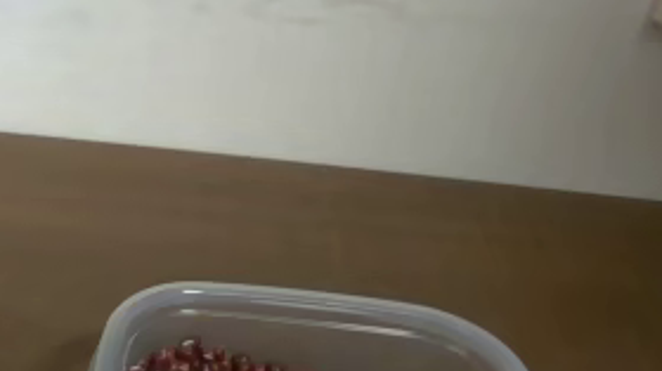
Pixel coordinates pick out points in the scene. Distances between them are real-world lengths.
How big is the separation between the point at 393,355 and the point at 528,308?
0.640 ft

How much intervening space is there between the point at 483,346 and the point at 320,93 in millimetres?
340

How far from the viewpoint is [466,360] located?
1.044ft

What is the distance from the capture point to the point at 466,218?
0.599m

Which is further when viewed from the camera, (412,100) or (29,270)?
(412,100)

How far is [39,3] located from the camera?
0.555m

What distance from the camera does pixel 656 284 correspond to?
560mm

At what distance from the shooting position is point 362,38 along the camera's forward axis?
60.6 centimetres

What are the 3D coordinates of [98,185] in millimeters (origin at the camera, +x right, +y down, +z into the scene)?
(-167, -1, 536)

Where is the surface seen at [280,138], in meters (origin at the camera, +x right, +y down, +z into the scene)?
(-0.043, -0.038, 0.631)

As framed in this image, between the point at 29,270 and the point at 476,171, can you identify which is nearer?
the point at 29,270

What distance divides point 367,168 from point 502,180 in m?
0.112

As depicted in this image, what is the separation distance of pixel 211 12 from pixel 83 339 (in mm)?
292

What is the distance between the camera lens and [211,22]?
0.582 metres

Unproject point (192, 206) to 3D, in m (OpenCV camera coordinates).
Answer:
(-0.098, 0.015, 0.537)

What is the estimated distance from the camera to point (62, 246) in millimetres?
455

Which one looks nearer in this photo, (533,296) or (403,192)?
(533,296)

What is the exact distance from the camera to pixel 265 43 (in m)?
0.596

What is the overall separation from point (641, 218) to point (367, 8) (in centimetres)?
27.2

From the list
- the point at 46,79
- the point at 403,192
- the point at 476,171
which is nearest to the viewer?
the point at 46,79

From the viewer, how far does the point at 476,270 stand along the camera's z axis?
52.9 cm

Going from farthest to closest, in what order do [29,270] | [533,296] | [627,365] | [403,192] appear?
[403,192], [533,296], [627,365], [29,270]

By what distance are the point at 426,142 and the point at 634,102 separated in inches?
6.26
